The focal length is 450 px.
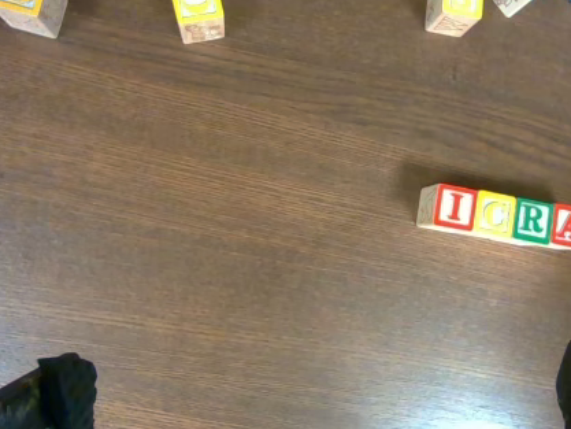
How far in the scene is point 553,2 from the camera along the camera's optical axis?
35.4cm

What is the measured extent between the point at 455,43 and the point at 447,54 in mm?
12

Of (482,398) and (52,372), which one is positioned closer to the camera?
(52,372)

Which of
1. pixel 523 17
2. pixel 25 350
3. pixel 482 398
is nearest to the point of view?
pixel 25 350

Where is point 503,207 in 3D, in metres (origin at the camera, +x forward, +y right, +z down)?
(0.307, 0.155, -0.005)

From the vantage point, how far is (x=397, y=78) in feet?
1.101

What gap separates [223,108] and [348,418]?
23.9 cm

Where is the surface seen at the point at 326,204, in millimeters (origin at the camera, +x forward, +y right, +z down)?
(324, 30, -7)

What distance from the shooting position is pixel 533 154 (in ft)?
1.127

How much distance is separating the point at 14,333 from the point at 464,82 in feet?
1.205

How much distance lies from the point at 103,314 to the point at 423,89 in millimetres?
282

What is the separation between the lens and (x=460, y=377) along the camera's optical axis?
0.327 metres

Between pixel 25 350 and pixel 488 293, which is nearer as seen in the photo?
pixel 25 350

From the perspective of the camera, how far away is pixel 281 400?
0.312 meters

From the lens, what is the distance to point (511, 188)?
340mm

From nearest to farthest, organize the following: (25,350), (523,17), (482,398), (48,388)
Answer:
(48,388) → (25,350) → (482,398) → (523,17)

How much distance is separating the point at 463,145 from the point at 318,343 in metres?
0.186

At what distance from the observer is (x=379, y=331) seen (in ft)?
1.058

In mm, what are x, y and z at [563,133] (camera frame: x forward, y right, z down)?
(348, 227, -66)

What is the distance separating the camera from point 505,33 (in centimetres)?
34.8

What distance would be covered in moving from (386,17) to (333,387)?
27.9 centimetres

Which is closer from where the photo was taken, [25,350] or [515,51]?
[25,350]

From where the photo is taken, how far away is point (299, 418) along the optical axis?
31.3 cm
